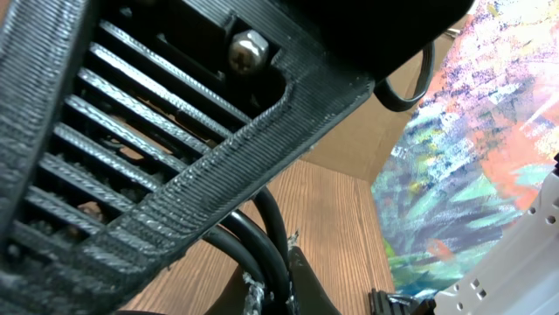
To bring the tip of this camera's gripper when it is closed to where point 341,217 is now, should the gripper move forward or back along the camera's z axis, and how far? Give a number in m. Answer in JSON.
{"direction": "forward", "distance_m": 0.584}

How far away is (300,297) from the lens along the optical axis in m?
0.060

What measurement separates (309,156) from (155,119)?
80.2 centimetres

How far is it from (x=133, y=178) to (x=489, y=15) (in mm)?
823

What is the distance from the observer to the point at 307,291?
6.3 centimetres

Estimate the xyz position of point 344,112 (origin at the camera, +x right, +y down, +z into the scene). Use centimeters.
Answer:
(1.2, -0.8, 5.3)

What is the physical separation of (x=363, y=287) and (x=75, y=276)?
56.2cm

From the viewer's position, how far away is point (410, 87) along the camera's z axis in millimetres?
710

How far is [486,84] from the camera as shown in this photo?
0.692m

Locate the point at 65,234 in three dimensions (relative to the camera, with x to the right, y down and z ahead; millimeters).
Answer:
(-32, 11, 42)

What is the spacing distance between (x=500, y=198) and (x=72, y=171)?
104.9 centimetres

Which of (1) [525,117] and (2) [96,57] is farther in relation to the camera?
(1) [525,117]

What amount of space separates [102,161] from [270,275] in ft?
0.162

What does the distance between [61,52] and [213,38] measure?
0.023 meters

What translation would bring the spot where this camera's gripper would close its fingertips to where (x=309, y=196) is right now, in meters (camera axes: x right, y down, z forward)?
(0.074, 0.063, 0.618)

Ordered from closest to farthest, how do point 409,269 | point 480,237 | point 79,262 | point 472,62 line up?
point 79,262, point 472,62, point 480,237, point 409,269

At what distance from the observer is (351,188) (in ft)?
2.622

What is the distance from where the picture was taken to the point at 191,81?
5.1 cm

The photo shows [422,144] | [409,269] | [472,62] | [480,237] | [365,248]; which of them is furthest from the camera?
[409,269]

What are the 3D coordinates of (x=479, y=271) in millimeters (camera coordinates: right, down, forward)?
(189, 107, 265)

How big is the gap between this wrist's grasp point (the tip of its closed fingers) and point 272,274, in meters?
0.022

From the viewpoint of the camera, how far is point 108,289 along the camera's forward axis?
40 millimetres

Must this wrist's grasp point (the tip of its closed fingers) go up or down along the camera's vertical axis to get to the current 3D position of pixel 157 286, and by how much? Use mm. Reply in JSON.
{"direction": "down", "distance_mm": 156}

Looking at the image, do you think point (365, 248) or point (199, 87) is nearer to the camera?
point (199, 87)

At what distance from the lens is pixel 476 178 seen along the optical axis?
2.671 ft

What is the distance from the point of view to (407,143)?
798 millimetres
